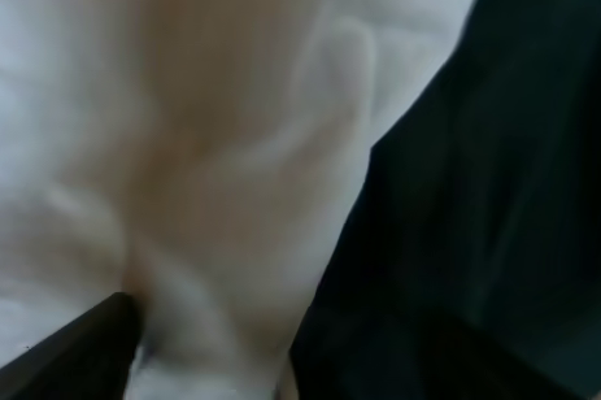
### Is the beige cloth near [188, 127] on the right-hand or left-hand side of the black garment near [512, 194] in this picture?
left

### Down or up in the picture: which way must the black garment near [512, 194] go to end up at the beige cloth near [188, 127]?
up

